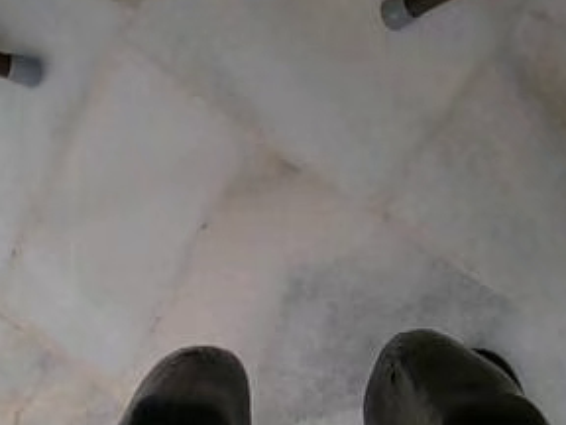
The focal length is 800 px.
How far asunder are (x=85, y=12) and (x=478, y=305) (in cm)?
43.1

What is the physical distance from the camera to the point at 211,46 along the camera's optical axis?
72.9 centimetres

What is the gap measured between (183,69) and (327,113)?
13.3 cm

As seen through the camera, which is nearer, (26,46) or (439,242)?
(439,242)

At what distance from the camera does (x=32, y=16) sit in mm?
763

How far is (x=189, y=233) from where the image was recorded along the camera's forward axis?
709 mm

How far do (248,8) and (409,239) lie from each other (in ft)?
0.795

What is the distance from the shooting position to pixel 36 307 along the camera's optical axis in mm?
725

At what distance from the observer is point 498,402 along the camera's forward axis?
76mm

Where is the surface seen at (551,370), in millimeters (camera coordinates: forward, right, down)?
(647, 213, 126)

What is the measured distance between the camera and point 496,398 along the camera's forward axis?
76mm

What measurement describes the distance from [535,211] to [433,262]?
90mm

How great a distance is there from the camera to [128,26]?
745 mm

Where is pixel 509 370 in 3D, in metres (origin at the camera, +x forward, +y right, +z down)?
(0.650, 0.182, 0.127)

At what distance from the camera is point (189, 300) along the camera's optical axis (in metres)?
0.701

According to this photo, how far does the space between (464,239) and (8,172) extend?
409mm

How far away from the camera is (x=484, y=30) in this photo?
27.33 inches

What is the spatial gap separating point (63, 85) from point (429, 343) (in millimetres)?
701

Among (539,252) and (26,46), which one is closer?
(539,252)

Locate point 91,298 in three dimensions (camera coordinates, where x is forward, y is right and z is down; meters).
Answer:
(0.716, -0.171, 0.076)
